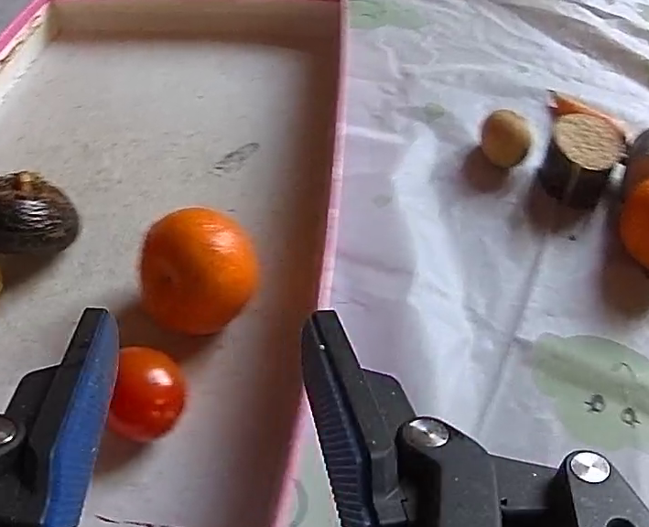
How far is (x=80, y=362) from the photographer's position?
9.5 cm

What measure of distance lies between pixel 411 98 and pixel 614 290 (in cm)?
14.0

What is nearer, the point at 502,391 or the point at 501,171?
the point at 502,391

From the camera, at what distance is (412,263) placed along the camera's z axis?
0.709 ft

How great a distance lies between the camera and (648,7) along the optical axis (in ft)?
1.146

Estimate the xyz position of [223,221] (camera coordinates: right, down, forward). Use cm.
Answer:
(-3.2, -1.3, 17.5)

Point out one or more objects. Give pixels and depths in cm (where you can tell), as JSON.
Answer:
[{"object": "white patterned cloth", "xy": [531, 48], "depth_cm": 31.1}, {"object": "cut stub", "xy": [585, 160], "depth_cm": 22.2}, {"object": "pink-rimmed tray", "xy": [322, 177]}, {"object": "red tomato", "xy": [146, 392], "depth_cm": 15.2}, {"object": "tan ball", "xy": [503, 137], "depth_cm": 24.0}, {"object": "dark wrinkled fruit", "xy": [17, 212], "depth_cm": 17.9}]

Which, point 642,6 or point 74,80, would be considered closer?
point 74,80

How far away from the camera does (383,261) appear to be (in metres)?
0.216

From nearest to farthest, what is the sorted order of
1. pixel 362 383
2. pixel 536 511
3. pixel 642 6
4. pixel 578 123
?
pixel 536 511
pixel 362 383
pixel 578 123
pixel 642 6

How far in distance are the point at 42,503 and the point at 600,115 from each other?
0.282 meters

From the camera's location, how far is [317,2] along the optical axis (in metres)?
0.291

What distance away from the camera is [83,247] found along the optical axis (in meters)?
0.210

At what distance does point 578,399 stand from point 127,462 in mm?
152

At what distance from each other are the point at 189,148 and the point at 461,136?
13.0 cm

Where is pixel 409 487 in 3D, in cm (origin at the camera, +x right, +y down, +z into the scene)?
(1.4, 3.3, 7.9)

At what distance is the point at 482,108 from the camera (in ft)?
0.907

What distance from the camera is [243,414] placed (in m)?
0.175
